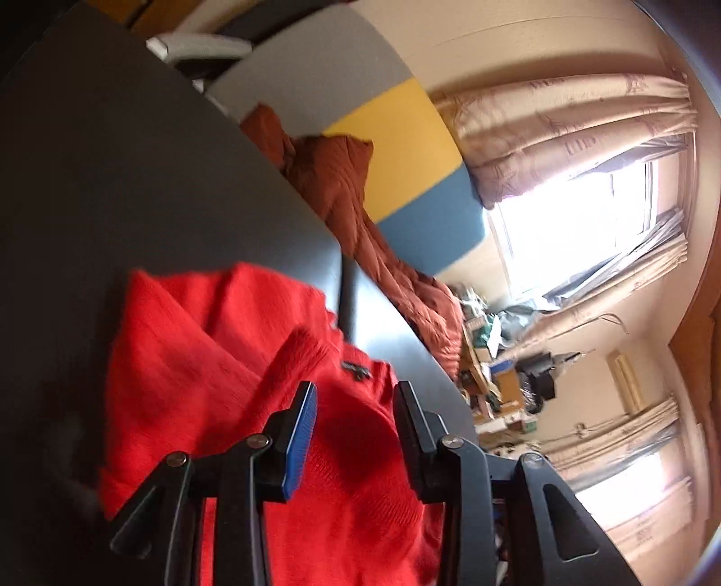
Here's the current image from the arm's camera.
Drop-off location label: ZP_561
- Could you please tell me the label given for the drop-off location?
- The drop-off location label is ZP_561.
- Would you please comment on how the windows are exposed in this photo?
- The windows are overexposed and appear as bright white areas.
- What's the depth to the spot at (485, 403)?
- 169.5 cm.
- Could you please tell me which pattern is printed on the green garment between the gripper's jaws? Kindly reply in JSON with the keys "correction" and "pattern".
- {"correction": "The garment between the jaws is red, not green.", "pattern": "No printed pattern is visible; it looks plain."}
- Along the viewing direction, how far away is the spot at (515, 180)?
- 84.5 cm.
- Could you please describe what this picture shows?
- A two-jawed black gripper is positioned over a red fabric garment on a dark surface, in a tilted view of a room with curtained windows, a rust-brown padded item and assorted clutter in the background.
